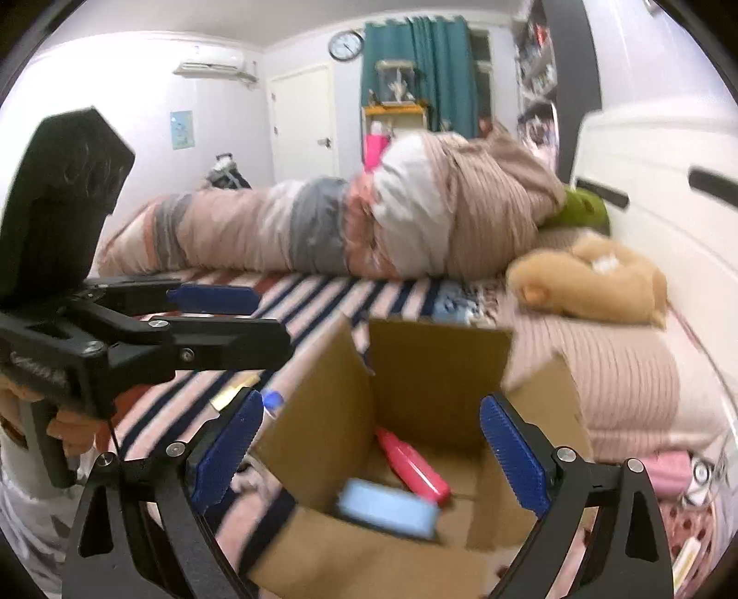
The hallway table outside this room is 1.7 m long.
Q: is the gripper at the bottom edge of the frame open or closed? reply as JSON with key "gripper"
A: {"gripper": "open"}
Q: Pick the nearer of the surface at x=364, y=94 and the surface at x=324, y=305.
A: The surface at x=324, y=305.
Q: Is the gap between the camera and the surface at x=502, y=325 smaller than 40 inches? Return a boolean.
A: True
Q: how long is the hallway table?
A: 1.7 m
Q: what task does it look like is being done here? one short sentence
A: It looks like items are being packed into or taken out of a cardboard box using two grippers.
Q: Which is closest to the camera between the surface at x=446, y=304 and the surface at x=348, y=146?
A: The surface at x=446, y=304.
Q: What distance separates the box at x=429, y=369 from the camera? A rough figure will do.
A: 10 inches.
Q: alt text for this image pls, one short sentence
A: Wrist-camera view of a cardboard box on a striped bed, with a second black gripper at left.
